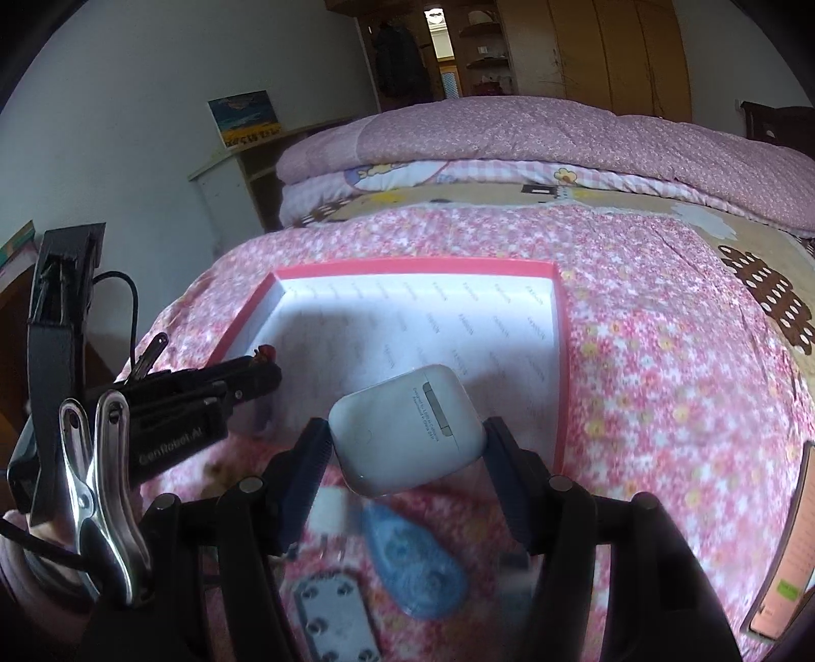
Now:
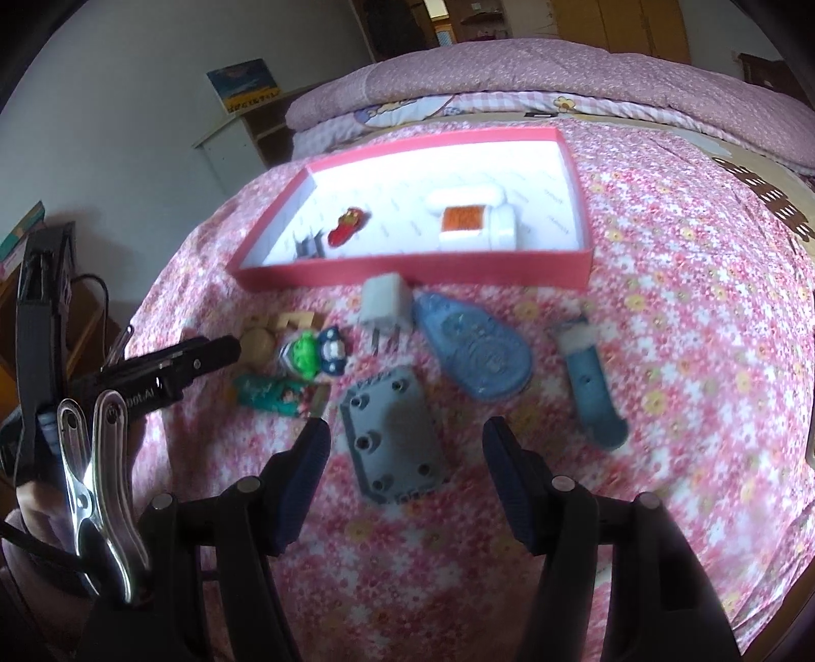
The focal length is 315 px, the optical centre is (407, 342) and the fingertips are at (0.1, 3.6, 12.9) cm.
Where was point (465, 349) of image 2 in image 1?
[404, 572]
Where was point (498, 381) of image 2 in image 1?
[433, 604]
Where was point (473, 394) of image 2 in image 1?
[408, 609]
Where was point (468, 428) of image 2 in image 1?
[402, 631]
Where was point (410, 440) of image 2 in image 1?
[352, 634]
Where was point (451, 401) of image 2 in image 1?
[388, 609]
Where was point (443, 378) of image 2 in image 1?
[383, 589]
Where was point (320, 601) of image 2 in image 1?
out of view
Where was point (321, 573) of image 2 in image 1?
out of view
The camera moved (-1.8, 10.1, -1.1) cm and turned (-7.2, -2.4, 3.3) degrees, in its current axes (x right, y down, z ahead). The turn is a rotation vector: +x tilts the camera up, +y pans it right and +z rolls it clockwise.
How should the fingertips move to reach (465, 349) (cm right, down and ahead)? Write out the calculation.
Same point in image 1: (404, 572)
Lens distortion: too large to triangulate
Estimated depth ≈ 15.9 cm
Right of the camera = (x − centre x) × depth / focal length = (465 − 407) × 15.9 / 315 = 2.9 cm
Down from the camera = (y − centre y) × depth / focal length = (349 − 342) × 15.9 / 315 = 0.4 cm
From the fingertips = (right, down, depth) − fingertips = (2.9, 0.4, 15.9) − (0.1, 3.6, 12.9) = (2.8, -3.2, 3.0) cm
Would closing now pinch that exact spot? no
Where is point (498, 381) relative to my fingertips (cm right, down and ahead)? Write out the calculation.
Same point in image 1: (433, 604)
Lens distortion: too large to triangulate
Estimated depth ≈ 14.5 cm
Right of the camera ≈ 4.4 cm
Down from the camera ≈ 1.9 cm
From the fingertips = (right, down, depth) − fingertips = (4.4, 1.9, 14.5) − (0.1, 3.6, 12.9) = (4.3, -1.7, 1.6) cm
Would closing now pinch that exact spot? no
